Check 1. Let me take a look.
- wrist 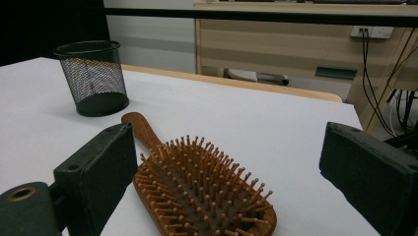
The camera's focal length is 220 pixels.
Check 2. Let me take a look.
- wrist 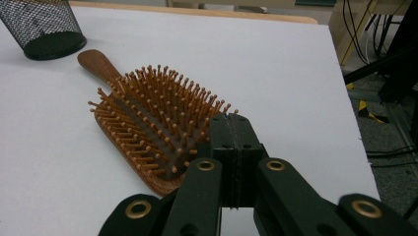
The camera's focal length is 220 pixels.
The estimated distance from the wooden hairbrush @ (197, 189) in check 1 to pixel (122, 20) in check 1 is 174.5 cm.
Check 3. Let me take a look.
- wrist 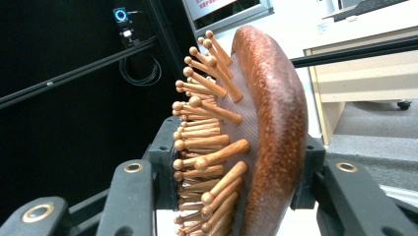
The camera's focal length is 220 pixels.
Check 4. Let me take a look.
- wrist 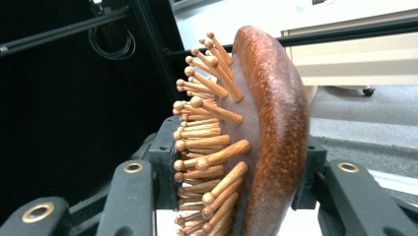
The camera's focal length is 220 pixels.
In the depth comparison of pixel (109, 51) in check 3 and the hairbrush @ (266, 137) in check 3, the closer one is the hairbrush @ (266, 137) in check 3.
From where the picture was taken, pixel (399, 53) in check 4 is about 95.8 cm away.
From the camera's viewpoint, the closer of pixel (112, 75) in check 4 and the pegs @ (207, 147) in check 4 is the pegs @ (207, 147) in check 4.
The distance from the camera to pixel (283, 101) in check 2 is 21.4 cm.
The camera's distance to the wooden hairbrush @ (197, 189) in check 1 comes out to 17.5 cm.
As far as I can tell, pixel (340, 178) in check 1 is 8.4 cm from the camera.
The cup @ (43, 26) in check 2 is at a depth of 26.7 cm.
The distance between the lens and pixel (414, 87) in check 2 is 111.2 cm.
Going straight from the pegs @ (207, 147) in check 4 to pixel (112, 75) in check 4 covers 141.8 cm.
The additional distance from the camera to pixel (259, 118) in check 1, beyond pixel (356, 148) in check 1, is 24.7 cm.
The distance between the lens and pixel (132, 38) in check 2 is 33.4 cm.
